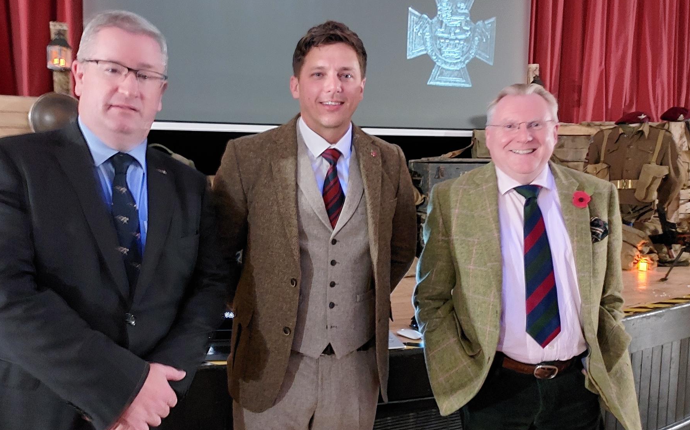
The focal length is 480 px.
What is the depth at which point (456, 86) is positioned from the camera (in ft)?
14.1

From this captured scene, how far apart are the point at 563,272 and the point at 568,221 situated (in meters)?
0.14

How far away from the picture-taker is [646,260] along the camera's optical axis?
3467mm

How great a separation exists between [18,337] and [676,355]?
2806 mm

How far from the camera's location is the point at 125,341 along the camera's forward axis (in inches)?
37.7

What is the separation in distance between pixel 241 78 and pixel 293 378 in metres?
2.69

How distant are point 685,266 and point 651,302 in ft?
4.33

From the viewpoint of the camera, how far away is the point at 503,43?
14.5 ft

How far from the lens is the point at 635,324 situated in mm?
2252

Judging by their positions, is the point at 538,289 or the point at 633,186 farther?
the point at 633,186

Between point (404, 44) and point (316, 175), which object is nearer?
point (316, 175)

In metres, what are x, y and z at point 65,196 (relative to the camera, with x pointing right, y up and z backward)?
(-0.54, 0.04, -0.91)

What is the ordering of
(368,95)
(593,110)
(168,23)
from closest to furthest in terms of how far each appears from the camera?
1. (168,23)
2. (368,95)
3. (593,110)

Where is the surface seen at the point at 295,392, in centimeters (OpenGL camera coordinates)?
(-14, -48, -130)

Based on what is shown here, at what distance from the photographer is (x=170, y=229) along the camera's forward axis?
1.02 meters

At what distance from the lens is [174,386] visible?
1.00 metres

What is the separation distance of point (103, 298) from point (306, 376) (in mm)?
592

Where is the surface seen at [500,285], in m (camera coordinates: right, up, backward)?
(0.42, -0.19, -1.31)

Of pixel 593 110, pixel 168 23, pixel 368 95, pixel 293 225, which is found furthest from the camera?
pixel 593 110

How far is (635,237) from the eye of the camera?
147 inches

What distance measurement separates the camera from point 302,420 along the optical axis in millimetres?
1313

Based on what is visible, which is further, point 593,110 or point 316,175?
point 593,110

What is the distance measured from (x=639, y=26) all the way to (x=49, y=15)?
551 cm
